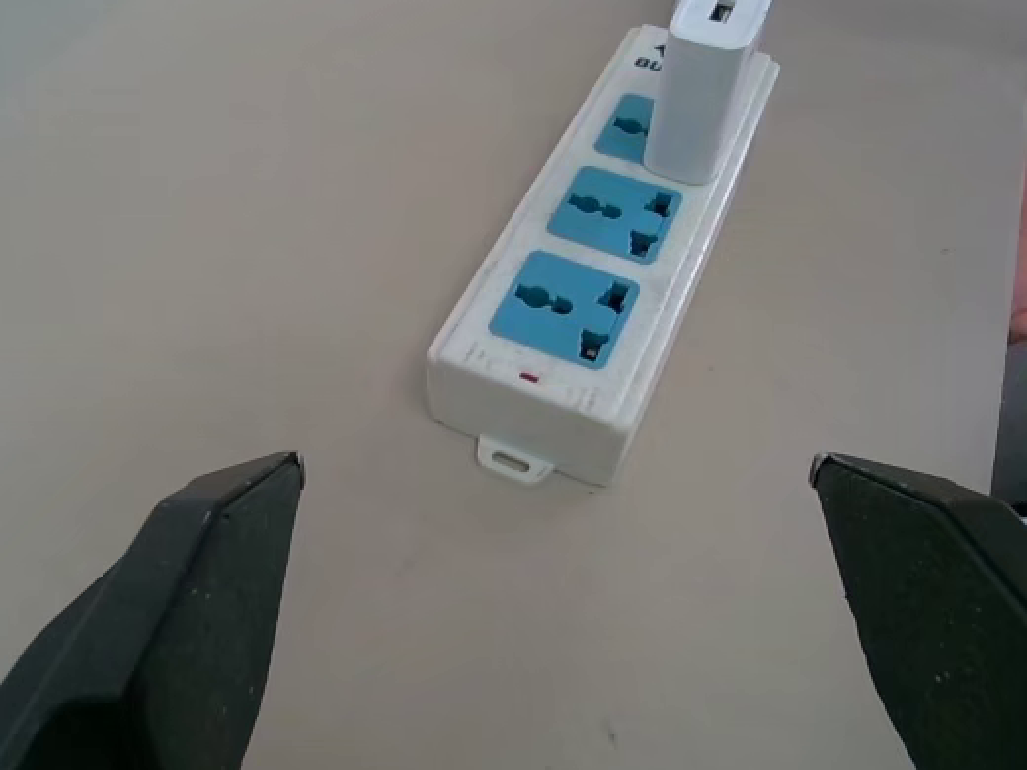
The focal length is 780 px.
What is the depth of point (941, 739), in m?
0.07
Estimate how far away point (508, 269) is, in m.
0.21
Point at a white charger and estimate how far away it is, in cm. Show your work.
Location: (706, 77)
Opposite edges: (663, 57), (740, 74)
Size in the image = √((740 - 663)² + (74 - 57)²) = 79 px
Actual size ≈ 2.1 cm
Distance = focal length × actual size / size in the image = 780 × 2.1 / 79 = 20.7 cm
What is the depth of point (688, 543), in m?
0.21
